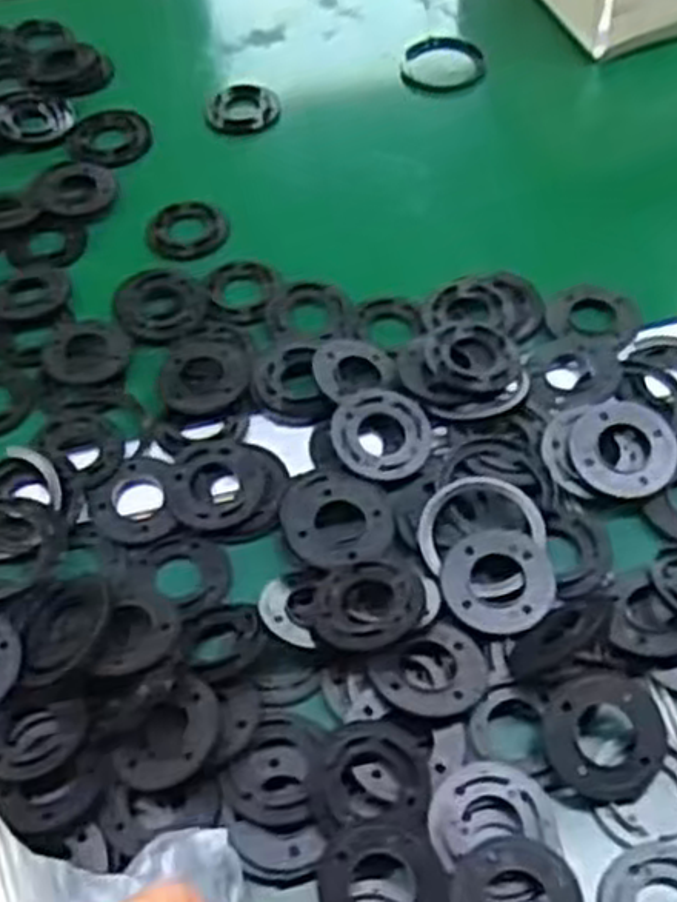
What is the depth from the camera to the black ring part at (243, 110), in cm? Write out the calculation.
Edges: (206, 110), (280, 109)
Actual size across the view ≈ 4.4 cm
Size in pixels = √((280 - 206)² + (110 - 109)²) = 74 px
Focal length ≈ 1090 px
Depth = focal length × actual size / size in pixels = 1090 × 4.4 / 74 = 64.8 cm
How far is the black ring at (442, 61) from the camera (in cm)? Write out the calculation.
Edges: (399, 65), (485, 65)
Actual size across the view ≈ 5.3 cm
Size in pixels = 485 - 399 = 86 px
Depth = focal length × actual size / size in pixels = 1090 × 5.3 / 86 = 67.2 cm
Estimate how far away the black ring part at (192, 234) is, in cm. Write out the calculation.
Edges: (146, 231), (229, 231)
Actual size across the view ≈ 4.5 cm
Size in pixels = 229 - 146 = 83 px
Depth = focal length × actual size / size in pixels = 1090 × 4.5 / 83 = 59.1 cm
